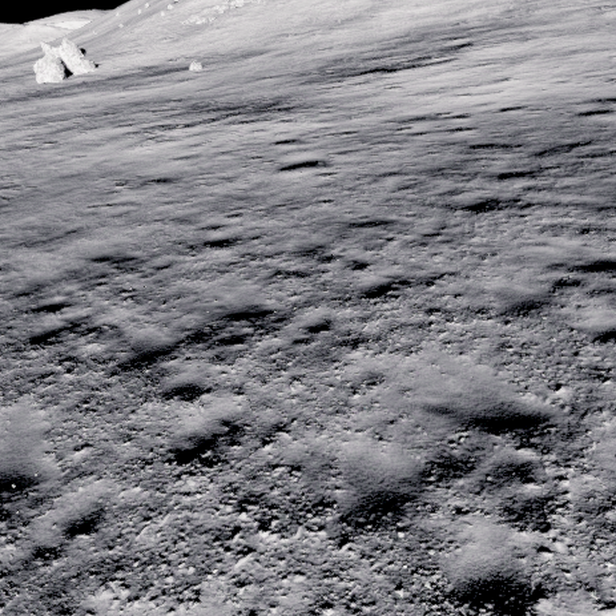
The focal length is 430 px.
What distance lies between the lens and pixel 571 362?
5.64m

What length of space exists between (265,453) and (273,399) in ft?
2.79

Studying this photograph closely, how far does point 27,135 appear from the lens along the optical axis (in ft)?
76.8

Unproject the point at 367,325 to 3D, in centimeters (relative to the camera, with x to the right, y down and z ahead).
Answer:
(89, 30, 663)

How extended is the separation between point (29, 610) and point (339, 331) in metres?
4.92

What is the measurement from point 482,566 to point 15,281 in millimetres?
10003

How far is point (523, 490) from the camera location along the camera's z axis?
13.6 ft

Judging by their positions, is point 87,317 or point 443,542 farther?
point 87,317

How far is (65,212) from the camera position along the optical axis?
12.6 meters

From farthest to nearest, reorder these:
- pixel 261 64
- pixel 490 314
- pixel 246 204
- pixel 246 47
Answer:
pixel 246 47 → pixel 261 64 → pixel 246 204 → pixel 490 314

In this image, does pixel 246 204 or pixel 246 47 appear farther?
pixel 246 47

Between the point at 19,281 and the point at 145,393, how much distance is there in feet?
18.1

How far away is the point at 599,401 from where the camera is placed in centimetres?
507

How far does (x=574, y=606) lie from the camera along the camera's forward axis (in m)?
3.29

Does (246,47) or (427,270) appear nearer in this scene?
(427,270)

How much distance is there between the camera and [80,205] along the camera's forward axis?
42.5 ft

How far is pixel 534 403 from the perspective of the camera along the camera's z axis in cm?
509

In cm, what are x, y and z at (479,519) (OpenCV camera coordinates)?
(159, 199, 392)

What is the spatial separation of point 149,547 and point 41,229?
10702 millimetres

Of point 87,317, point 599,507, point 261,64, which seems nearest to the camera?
point 599,507

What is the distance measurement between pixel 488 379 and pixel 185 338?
4.42 metres

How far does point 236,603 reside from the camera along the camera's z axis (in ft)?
11.0

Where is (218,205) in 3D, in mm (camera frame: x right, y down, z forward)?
(-2469, -2718, 11760)
